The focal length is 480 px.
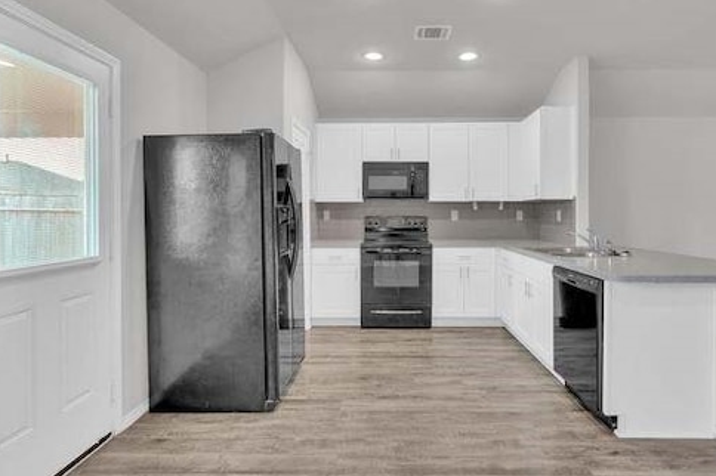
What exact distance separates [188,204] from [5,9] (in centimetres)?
128

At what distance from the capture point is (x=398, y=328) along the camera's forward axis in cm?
490

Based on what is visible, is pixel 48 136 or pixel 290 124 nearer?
pixel 48 136

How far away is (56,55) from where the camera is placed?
7.12 ft

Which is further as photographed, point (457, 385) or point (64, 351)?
point (457, 385)

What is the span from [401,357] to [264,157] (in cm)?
205

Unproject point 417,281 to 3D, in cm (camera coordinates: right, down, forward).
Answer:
(62, 44, 485)

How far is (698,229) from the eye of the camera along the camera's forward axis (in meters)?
5.14

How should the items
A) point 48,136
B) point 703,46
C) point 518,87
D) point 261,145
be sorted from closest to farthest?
point 48,136
point 261,145
point 703,46
point 518,87

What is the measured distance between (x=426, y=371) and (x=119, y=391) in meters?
2.01

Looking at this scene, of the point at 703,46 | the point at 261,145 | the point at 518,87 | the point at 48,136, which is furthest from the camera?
the point at 518,87

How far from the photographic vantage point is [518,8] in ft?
10.5

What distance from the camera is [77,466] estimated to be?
7.90ft

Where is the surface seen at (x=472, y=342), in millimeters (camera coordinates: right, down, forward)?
(1055, 947, 4351)

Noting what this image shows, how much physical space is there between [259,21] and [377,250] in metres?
2.43

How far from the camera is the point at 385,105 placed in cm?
515

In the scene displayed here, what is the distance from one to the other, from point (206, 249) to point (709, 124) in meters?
5.44

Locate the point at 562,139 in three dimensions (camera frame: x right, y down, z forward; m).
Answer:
(1.89, -0.91, 4.24)

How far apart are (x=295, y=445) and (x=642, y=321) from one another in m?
1.94

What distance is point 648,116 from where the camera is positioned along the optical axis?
502cm

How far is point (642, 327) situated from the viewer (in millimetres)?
2490

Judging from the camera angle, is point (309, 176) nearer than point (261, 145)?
No

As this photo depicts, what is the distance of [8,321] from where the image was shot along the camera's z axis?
6.54 ft
